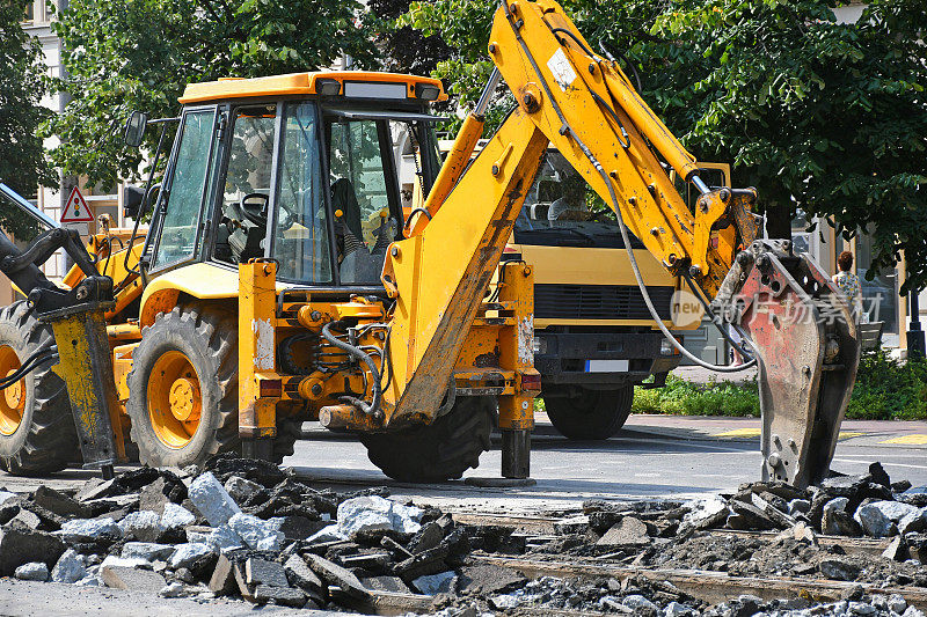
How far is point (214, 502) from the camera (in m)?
15.086
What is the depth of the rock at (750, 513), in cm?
1478.1
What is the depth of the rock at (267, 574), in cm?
1257.0
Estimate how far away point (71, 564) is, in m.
13.828
